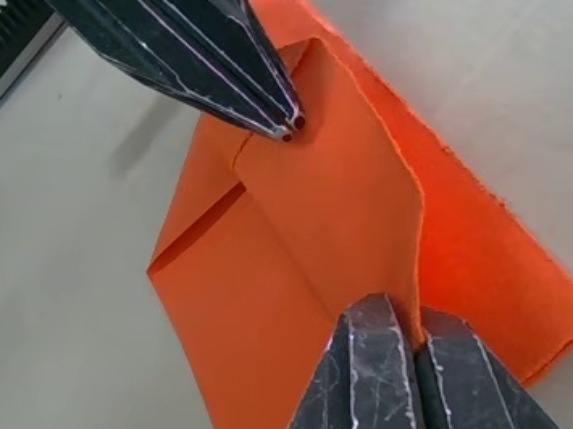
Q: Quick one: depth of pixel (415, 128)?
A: About 5.1 inches
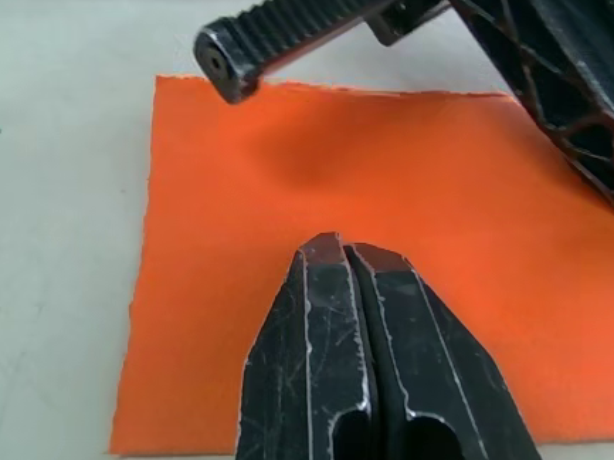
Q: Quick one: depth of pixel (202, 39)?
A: About 3.7 inches
